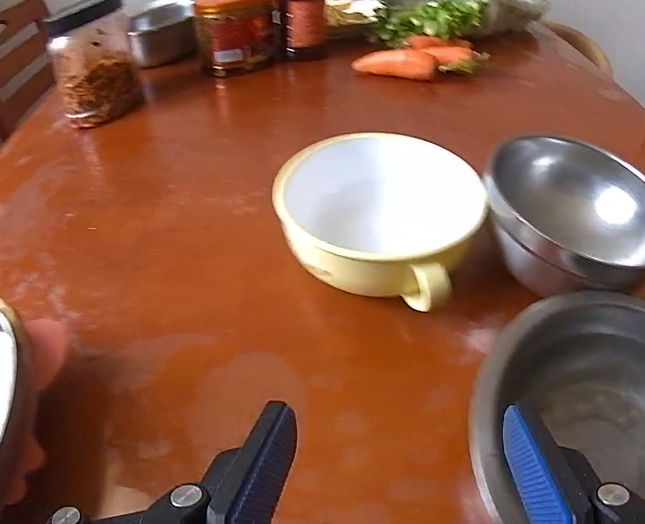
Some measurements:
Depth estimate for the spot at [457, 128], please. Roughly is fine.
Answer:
14 in
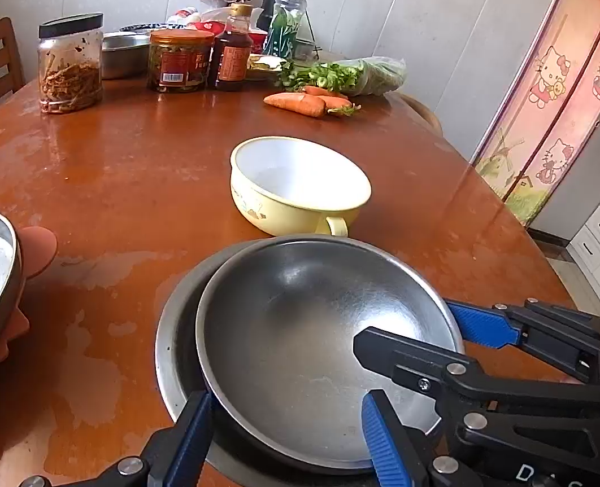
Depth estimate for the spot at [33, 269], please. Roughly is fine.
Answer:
6 in
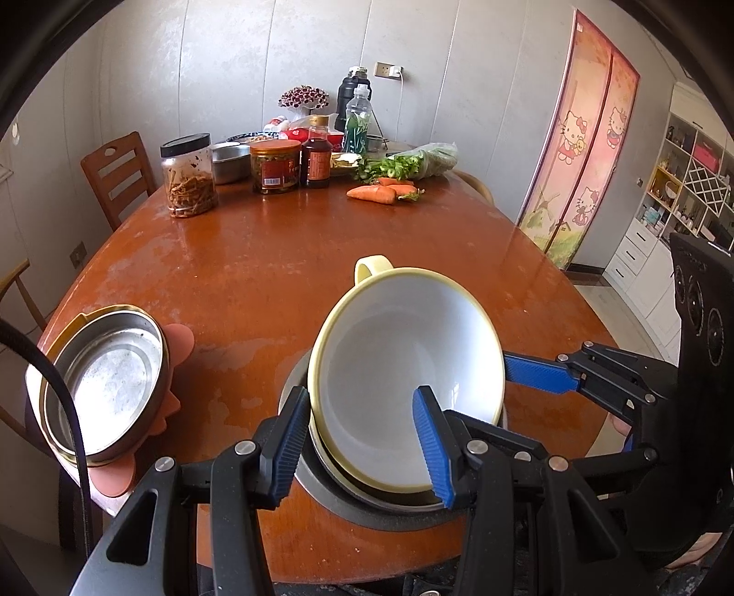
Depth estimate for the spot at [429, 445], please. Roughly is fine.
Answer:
4 in
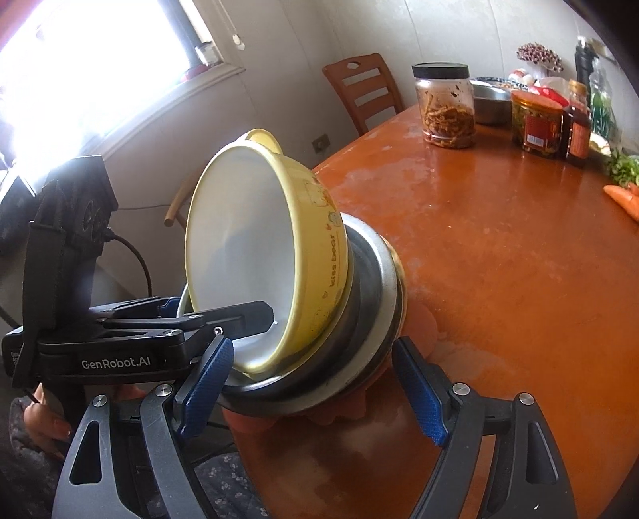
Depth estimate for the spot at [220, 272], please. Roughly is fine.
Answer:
6 in
